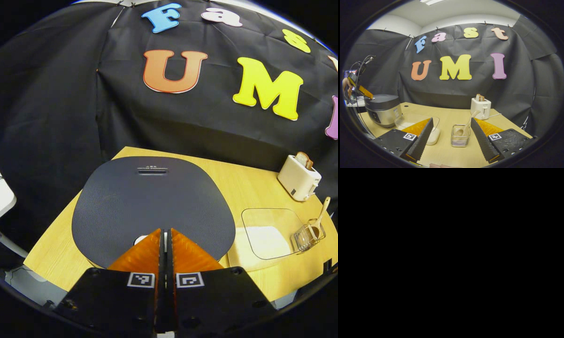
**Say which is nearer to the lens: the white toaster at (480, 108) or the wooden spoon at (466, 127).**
The wooden spoon

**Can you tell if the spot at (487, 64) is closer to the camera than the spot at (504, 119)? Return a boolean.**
False

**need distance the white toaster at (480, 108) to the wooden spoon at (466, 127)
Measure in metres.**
0.264 m

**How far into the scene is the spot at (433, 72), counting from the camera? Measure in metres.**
0.881 m

